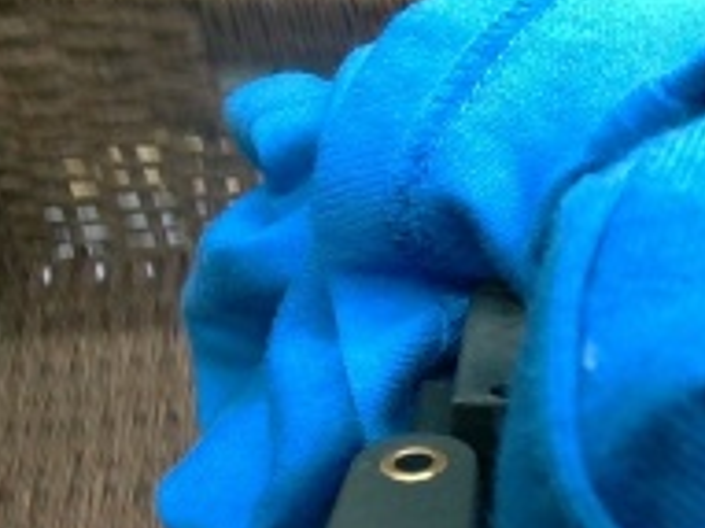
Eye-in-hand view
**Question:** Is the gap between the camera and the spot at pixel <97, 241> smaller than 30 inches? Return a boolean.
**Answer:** True

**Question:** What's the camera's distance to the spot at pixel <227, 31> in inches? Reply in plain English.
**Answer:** The z-distance from the camera to the spot at pixel <227, 31> is 11.5 inches.

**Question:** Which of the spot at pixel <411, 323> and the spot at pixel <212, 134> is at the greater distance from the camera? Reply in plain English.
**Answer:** Of the spot at pixel <411, 323> and the spot at pixel <212, 134>, the one with the larger depth is the spot at pixel <212, 134>.

